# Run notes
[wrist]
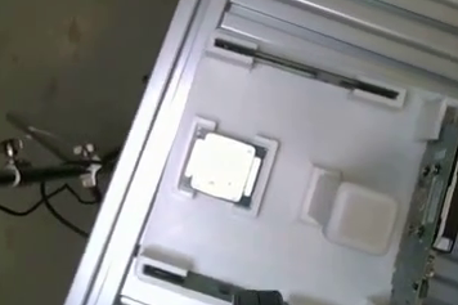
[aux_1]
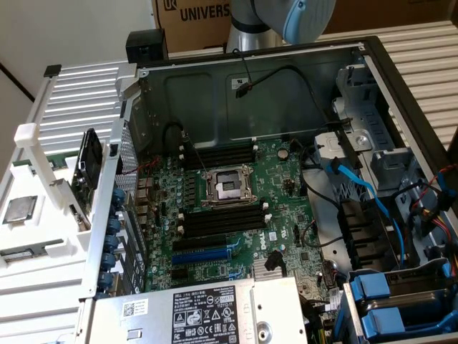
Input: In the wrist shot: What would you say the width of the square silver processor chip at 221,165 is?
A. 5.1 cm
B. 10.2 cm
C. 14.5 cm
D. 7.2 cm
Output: A.
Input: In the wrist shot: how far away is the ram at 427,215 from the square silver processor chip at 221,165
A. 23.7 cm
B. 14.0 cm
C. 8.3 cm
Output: B.
